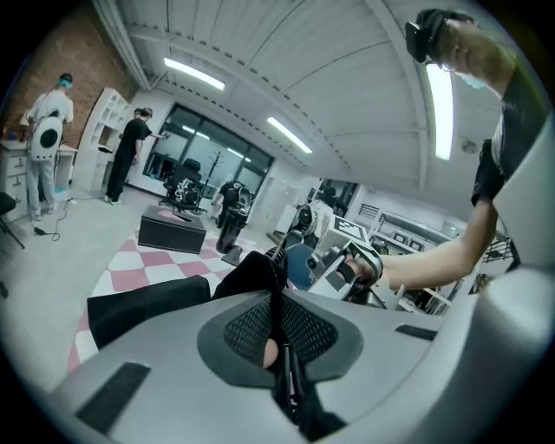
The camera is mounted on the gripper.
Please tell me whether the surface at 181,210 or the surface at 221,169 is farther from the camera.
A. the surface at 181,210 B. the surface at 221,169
B. the surface at 221,169

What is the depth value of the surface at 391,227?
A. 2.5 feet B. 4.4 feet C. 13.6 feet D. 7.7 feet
D. 7.7 feet

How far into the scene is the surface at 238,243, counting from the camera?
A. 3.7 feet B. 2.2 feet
B. 2.2 feet

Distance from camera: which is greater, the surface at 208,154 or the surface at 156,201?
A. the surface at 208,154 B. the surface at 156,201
A. the surface at 208,154

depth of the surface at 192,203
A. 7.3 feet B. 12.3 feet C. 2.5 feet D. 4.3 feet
A. 7.3 feet

